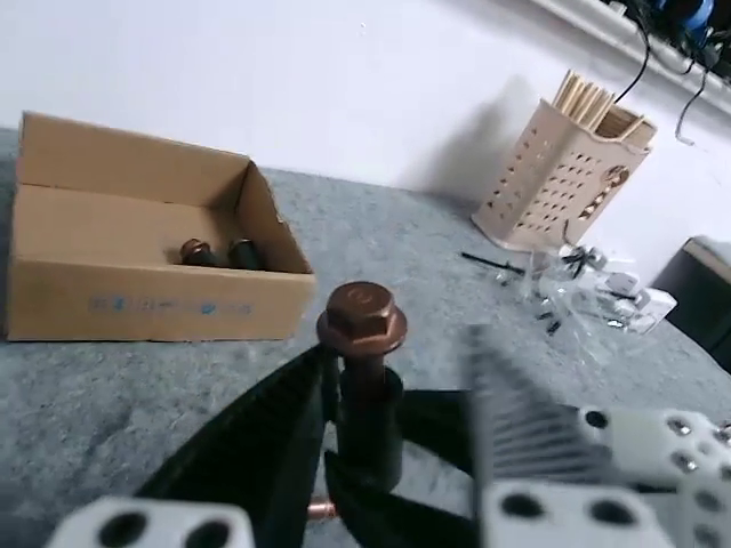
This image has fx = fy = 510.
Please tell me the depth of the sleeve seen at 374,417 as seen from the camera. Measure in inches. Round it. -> 5 inches
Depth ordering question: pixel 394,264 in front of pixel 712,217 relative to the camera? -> yes
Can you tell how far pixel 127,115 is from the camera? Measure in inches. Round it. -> 17 inches
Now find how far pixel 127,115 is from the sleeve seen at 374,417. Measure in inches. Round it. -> 16 inches
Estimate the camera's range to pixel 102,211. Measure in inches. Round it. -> 14 inches
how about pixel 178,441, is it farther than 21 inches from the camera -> no
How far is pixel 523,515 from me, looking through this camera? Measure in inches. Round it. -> 3 inches
